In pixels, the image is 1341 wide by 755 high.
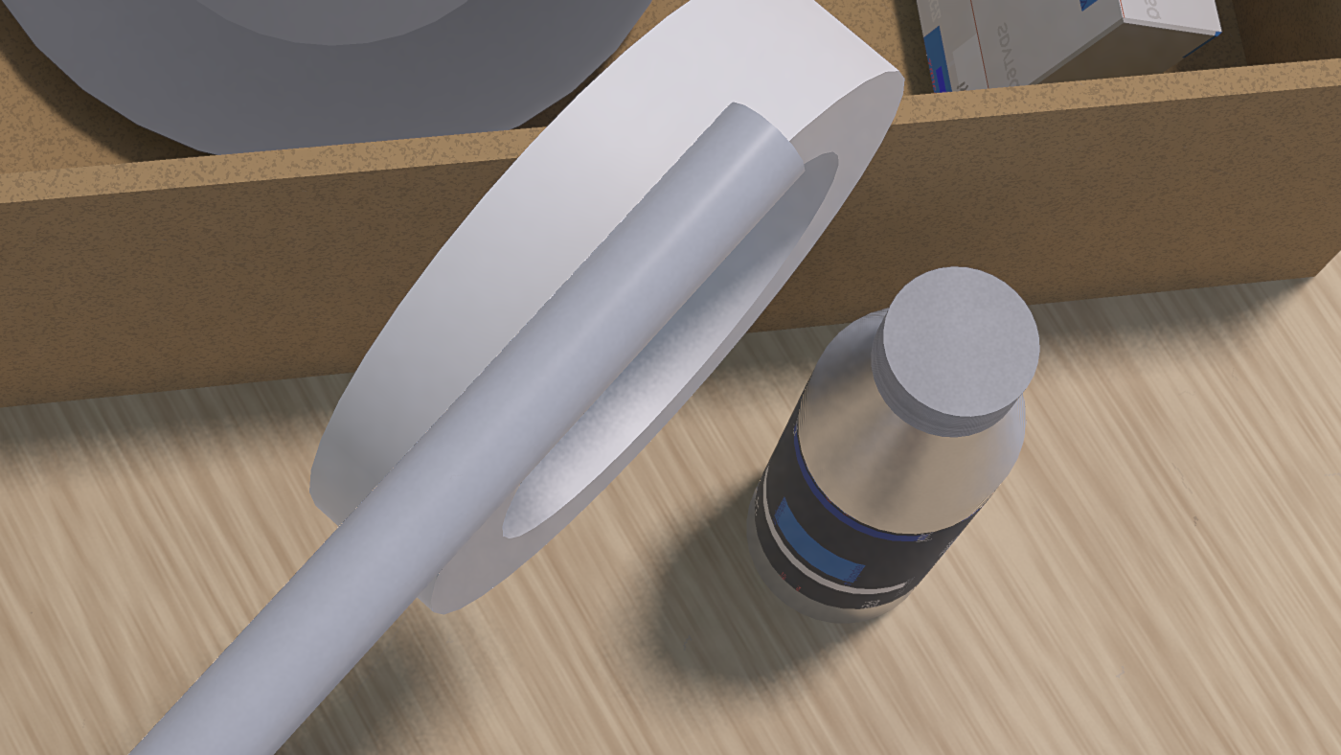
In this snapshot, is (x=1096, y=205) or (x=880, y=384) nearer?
(x=880, y=384)

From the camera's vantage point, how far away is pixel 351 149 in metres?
0.477

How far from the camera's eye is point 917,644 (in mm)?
581

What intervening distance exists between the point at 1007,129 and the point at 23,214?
19.8cm

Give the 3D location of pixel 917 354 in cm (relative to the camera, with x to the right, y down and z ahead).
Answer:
(4.6, -0.4, 45.7)

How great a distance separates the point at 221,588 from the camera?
0.568m

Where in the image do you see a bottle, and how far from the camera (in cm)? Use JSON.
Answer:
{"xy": [895, 446], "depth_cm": 47.6}

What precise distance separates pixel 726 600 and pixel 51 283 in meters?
0.175

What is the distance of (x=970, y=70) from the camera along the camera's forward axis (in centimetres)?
60.0

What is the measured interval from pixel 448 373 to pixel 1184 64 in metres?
0.364

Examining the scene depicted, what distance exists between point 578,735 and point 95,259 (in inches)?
6.26

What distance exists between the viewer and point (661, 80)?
0.323 meters

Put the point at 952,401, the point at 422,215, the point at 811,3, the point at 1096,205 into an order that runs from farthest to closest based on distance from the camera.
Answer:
the point at 1096,205, the point at 422,215, the point at 952,401, the point at 811,3

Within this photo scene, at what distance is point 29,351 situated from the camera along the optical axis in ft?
1.783

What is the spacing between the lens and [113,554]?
0.568m

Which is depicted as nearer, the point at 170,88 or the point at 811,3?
the point at 811,3

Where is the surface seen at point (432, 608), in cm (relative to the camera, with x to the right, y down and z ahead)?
(-3.5, 3.4, 35.6)

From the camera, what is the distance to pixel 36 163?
59.4 cm
